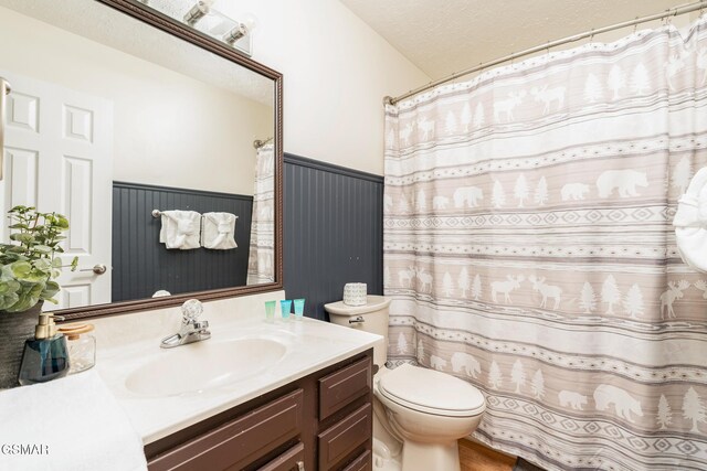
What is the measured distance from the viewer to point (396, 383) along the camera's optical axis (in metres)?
1.44

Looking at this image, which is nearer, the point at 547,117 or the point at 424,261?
the point at 547,117

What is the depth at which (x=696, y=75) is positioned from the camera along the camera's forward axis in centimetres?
119

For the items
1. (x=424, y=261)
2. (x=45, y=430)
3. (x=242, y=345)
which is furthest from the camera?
(x=424, y=261)

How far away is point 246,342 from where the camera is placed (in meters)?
1.07

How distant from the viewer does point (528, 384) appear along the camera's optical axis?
148 centimetres

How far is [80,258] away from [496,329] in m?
1.65

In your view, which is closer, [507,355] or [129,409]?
[129,409]

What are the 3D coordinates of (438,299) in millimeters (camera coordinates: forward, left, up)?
(1727, -459, -348)

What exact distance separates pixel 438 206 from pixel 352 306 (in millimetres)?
711

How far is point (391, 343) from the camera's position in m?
1.91

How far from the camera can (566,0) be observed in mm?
1659

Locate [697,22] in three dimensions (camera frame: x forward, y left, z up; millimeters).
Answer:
(1174, -1270, 787)

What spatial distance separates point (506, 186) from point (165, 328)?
60.3 inches

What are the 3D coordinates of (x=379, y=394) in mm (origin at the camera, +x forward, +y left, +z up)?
(1444, -118, -722)

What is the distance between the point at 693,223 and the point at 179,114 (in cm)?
168

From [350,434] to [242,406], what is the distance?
44cm

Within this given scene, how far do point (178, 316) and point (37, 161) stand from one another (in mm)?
572

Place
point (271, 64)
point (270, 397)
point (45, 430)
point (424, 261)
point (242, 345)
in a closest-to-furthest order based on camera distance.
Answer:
point (45, 430) → point (270, 397) → point (242, 345) → point (271, 64) → point (424, 261)

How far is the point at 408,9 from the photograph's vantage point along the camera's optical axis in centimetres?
171

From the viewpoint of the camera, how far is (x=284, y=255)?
1.41 meters

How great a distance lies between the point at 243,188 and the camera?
4.16 ft

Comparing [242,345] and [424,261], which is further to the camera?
[424,261]
